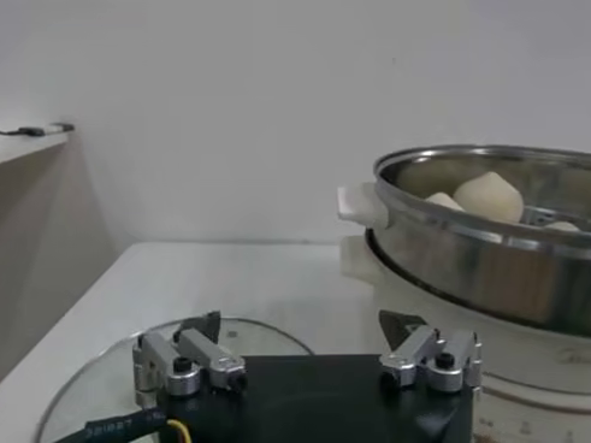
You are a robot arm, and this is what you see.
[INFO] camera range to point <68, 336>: 48.7cm
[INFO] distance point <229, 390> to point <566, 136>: 71.8cm
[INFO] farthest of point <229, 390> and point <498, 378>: point <498, 378>
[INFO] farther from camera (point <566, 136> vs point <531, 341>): point <566, 136>
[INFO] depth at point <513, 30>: 60.3cm
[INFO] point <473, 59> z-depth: 62.0cm
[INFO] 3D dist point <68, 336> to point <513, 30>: 76.1cm
